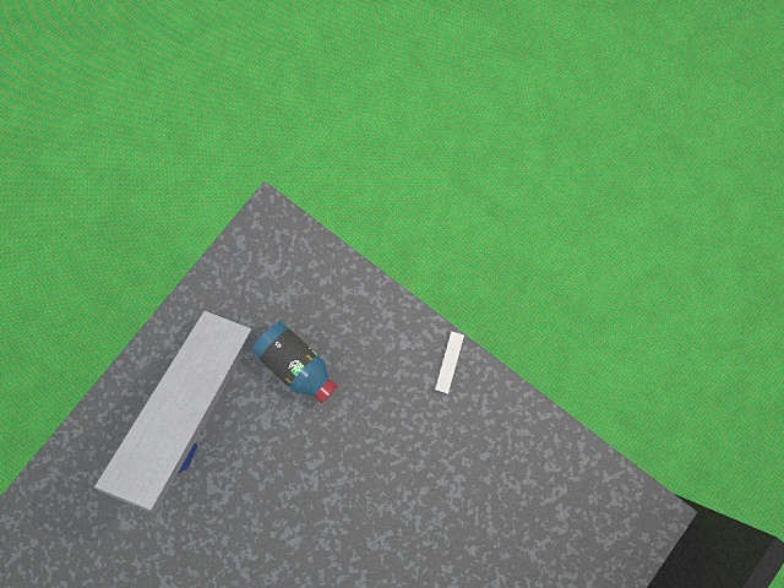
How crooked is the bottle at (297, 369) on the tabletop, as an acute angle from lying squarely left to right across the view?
42°
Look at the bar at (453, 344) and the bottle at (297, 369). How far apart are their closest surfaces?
12.4 cm
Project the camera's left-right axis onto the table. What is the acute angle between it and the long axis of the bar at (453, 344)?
74°
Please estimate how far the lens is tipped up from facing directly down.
8°
